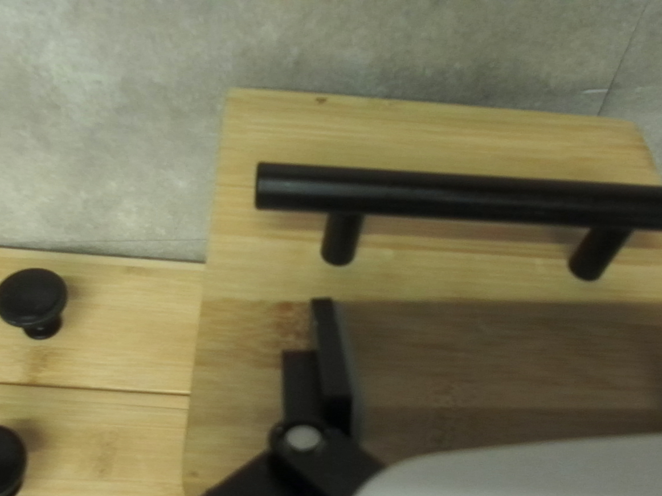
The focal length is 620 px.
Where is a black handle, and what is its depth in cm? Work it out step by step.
Position in the image: (29, 298)
Opposite edges: (2, 280), (60, 316)
Span in pixels = √((60 − 2)² + (316 − 280)²) = 68 px
Real span ≈ 3.1 cm
Distance from the camera = focal length × real span ÷ span in pixels = 620 × 3.1 ÷ 68 = 28.3 cm
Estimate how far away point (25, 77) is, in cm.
24.0
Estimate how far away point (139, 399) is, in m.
0.268
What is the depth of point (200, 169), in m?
0.276
